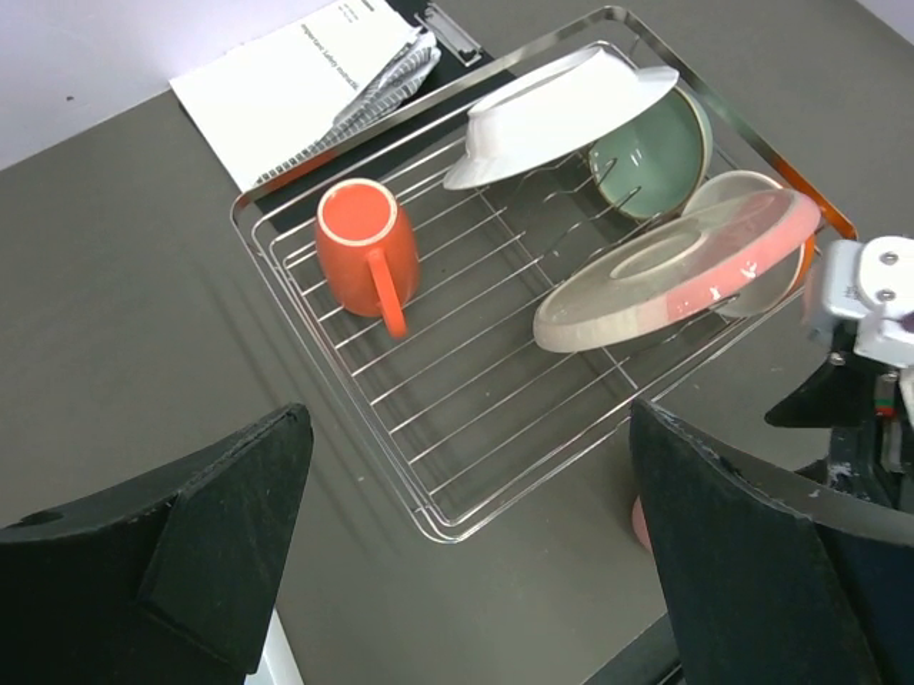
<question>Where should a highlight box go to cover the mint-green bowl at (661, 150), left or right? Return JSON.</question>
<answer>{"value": "right"}</answer>
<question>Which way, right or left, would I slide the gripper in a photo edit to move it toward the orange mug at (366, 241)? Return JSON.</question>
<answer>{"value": "left"}</answer>
